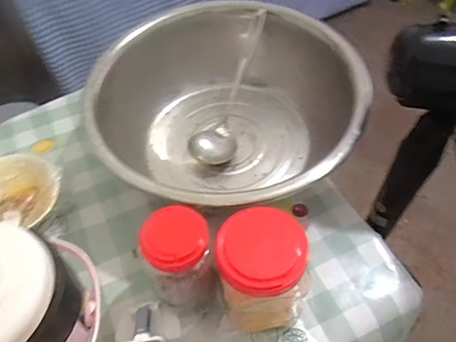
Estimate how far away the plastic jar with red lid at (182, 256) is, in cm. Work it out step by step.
Endpoints: (177, 204), (177, 307)
Actual size ≈ 14.5 cm
Size in pixels = 307 - 204 = 103 px
Focal length ≈ 430 px
Distance = focal length · actual size / size in pixels = 430 · 14.5 / 103 = 60.5 cm
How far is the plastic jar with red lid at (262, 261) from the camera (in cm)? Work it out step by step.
Endpoints: (262, 206), (262, 331)
Actual size ≈ 17.0 cm
Size in pixels = 331 - 206 = 125 px
Distance = focal length · actual size / size in pixels = 430 · 17.0 / 125 = 58.5 cm
